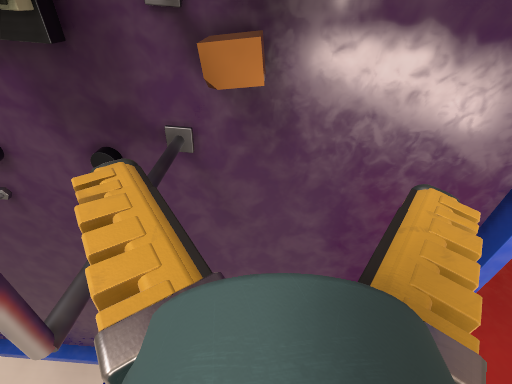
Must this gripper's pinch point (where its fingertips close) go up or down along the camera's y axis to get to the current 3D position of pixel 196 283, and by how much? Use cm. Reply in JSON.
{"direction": "down", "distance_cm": 1.8}

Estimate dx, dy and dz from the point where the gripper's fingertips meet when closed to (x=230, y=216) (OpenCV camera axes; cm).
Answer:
(-6.0, 4.7, 40.9)

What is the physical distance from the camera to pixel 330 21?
1.051ft

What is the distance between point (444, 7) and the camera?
30.6 cm

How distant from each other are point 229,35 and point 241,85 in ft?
0.22

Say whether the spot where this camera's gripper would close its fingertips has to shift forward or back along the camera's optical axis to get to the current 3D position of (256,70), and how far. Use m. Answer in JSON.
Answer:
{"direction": "forward", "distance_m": 0.176}

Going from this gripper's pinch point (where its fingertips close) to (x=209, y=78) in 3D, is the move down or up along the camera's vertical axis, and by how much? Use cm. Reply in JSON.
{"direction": "up", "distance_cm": 13.6}

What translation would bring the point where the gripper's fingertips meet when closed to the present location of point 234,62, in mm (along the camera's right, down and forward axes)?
(-32, -149, 172)

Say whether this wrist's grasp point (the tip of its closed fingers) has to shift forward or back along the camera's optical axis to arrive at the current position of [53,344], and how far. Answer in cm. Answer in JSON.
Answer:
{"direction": "forward", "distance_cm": 5.1}

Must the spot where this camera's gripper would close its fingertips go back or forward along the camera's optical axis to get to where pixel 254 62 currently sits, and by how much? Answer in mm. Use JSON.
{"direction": "forward", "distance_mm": 171}

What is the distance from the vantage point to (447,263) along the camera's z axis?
0.07 meters

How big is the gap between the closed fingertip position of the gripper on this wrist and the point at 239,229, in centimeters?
43.9

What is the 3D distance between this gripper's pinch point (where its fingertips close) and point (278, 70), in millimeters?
295

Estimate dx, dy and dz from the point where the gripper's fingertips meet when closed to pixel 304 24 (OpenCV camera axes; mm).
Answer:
(53, -214, 206)

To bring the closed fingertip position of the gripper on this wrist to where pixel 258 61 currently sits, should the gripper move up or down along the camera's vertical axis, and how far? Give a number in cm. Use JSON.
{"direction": "up", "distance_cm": 14.9}

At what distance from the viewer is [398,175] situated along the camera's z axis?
17.65 inches

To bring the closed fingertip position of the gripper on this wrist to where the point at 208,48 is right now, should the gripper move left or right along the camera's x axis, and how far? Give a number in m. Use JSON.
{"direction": "left", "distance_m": 0.060}

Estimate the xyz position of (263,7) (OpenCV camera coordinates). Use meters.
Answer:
(0.009, -0.226, 0.315)

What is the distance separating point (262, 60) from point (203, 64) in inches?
2.65

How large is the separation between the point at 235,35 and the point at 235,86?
0.06 meters
